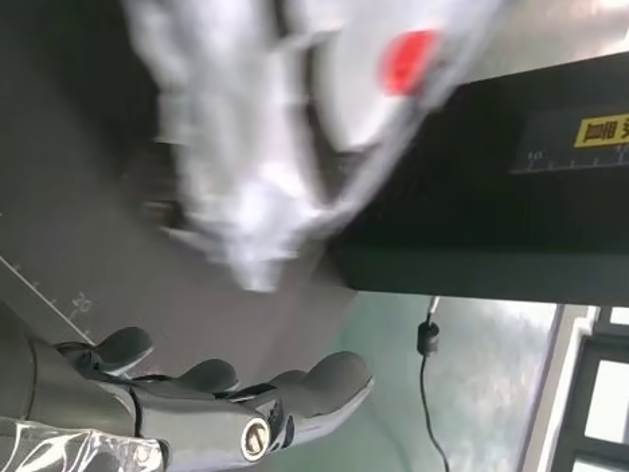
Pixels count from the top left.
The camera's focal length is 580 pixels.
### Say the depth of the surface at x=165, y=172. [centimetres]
25.4 cm.

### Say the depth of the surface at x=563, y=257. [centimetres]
27.0 cm.

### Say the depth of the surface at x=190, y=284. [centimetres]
26.5 cm.

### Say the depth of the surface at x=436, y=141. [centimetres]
36.5 cm.

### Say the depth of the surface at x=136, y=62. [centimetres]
24.2 cm.

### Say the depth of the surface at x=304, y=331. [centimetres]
33.2 cm.

